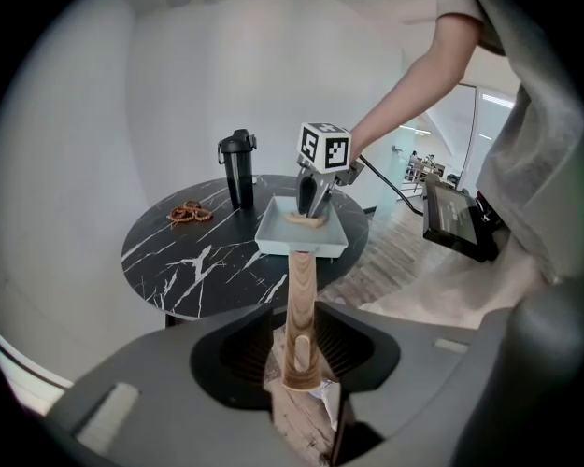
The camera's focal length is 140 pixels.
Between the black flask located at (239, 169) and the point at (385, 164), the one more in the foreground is the black flask located at (239, 169).
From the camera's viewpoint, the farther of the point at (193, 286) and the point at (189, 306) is the point at (193, 286).
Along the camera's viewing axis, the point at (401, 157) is 145.4 centimeters out.
